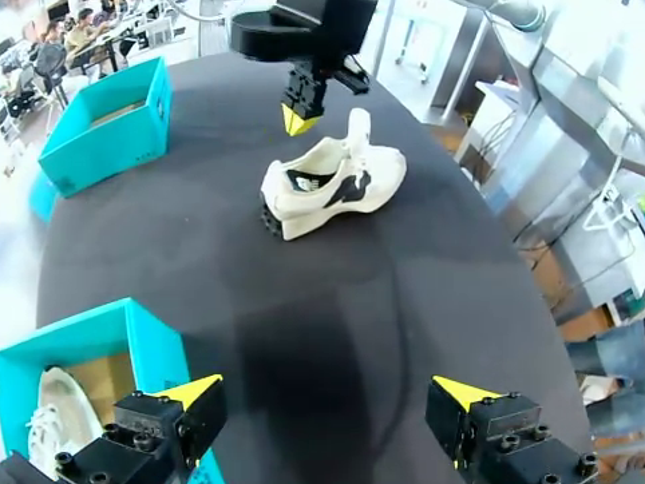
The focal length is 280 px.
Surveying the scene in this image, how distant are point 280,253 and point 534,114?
842 millimetres

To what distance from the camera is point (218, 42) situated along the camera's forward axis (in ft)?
8.81

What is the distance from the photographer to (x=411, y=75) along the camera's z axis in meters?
2.60

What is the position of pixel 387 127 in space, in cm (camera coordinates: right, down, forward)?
(16.0, -29.0, 65.9)

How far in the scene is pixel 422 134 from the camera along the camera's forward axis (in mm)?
665

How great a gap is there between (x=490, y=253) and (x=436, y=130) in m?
1.85

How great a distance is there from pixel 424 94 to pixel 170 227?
103.54 inches

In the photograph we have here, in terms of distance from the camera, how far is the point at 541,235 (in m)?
0.81

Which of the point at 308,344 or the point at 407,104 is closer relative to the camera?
the point at 308,344

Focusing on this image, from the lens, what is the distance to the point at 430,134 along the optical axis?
26.44 inches

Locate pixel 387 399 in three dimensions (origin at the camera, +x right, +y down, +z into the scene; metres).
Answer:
(0.088, 0.210, 0.332)

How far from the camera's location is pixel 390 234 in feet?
1.57

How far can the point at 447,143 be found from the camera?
196.5cm

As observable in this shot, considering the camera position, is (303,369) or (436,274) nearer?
(303,369)

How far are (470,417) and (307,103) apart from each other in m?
0.28

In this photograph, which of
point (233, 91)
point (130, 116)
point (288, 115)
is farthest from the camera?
point (233, 91)

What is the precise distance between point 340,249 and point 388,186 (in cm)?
14.5

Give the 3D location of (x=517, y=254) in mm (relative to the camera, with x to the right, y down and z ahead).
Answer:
(405, 15, 490)

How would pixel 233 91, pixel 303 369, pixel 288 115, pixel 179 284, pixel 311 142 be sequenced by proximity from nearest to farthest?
pixel 288 115
pixel 303 369
pixel 179 284
pixel 311 142
pixel 233 91

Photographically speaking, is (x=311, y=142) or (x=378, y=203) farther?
(x=311, y=142)

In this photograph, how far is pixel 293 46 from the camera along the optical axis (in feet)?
0.58

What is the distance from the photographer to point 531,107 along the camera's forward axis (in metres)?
0.62

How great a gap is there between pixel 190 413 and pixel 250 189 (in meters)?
0.47
